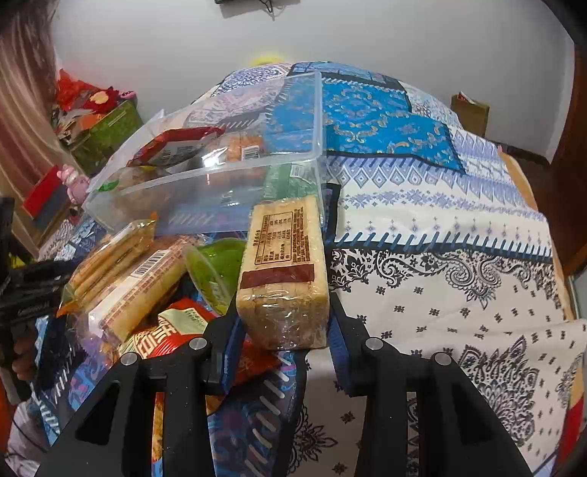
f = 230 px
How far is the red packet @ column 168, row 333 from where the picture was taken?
4.1 inches
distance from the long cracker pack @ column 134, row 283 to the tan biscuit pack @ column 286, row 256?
3.8 inches
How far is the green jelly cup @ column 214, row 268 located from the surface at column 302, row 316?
2.3 inches
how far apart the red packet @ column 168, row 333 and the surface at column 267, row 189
4.0 inches
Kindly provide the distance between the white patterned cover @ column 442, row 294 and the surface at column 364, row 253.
2.4 inches
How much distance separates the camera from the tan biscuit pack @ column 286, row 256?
4.1 inches
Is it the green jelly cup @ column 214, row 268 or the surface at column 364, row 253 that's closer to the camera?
the green jelly cup @ column 214, row 268
